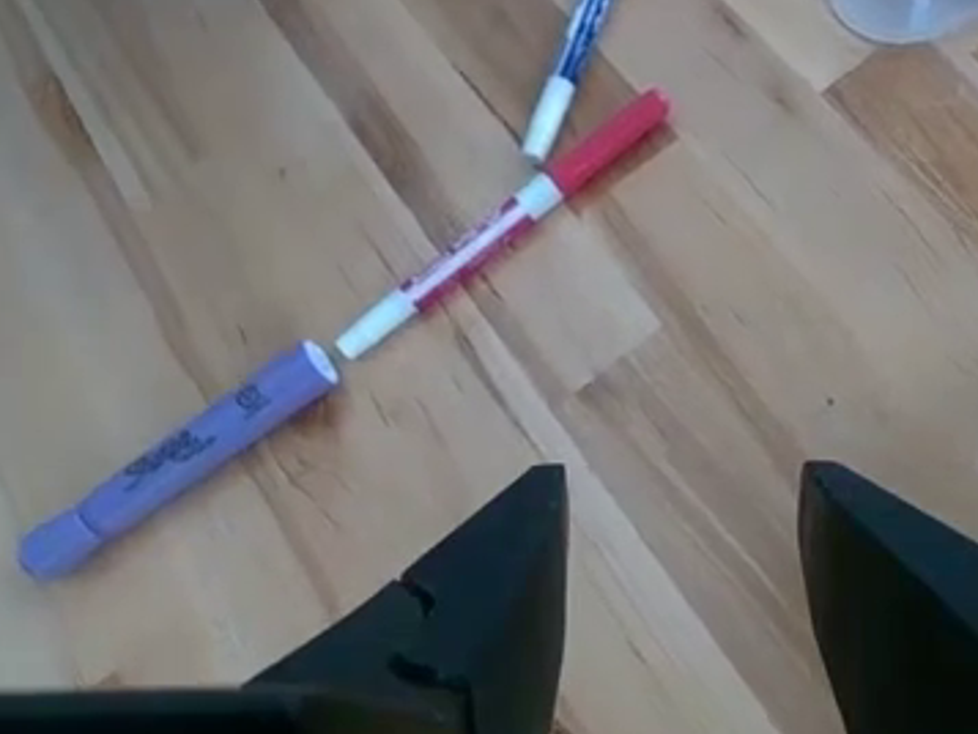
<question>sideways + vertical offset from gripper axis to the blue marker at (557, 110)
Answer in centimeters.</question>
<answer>The alignment correction needed for the blue marker at (557, 110) in gripper coordinates is 2.7 cm to the left and 2.4 cm up.</answer>
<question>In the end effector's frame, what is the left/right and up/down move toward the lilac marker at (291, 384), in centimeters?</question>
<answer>Aligning the claw with the lilac marker at (291, 384) in the gripper's frame takes 11.2 cm to the left and 5.7 cm down.</answer>
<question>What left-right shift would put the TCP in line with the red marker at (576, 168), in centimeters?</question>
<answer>Seen from the wrist camera, the red marker at (576, 168) is offset from the fingertips by 2.0 cm to the left.</answer>
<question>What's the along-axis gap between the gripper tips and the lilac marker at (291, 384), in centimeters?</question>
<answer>Along where the gripper points, the separation between its tips and the lilac marker at (291, 384) is 16.8 cm.</answer>
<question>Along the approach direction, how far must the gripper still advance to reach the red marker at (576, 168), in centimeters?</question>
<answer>Only counting the approach direction, the red marker at (576, 168) is forward of the fingertip plane by 20.1 cm.</answer>
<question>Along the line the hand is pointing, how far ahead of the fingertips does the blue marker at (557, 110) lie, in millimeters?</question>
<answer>The blue marker at (557, 110) lies ahead of the gripper tips, along the gripper axis, by 216 mm.</answer>
